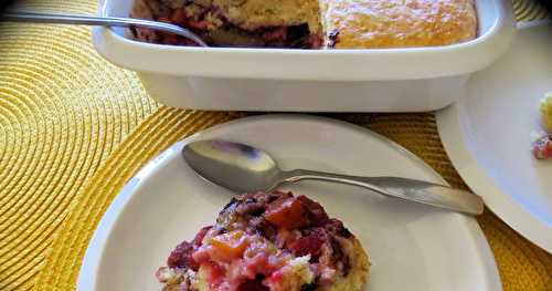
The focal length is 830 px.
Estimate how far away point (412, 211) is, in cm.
46.5
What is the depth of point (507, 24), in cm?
46.6
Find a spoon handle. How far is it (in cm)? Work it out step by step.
Pixel: (401, 189)
Edges: (284, 172), (483, 203)
Apparent size = √((483 - 284)² + (203 - 172)²) = 201 px
Real size ≈ 11.0 cm
Depth = focal length × real size / apparent size = 830 × 11.0 / 201 = 45.4 cm
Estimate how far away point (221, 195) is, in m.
0.486
